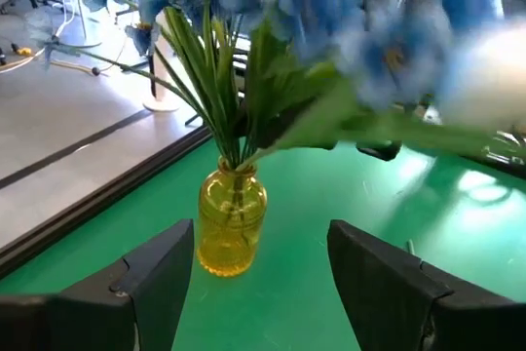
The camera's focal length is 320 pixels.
How much jaw opening does the yellow vase at pixel x=232, y=219 require? Reply in plain English.
The width across the yellow vase at pixel x=232, y=219 works out to 6.2 cm.

Find the distance between the yellow vase at pixel x=232, y=219 and the camera. Reply in plain English.
From the look of it, the yellow vase at pixel x=232, y=219 is 27.7 cm from the camera.

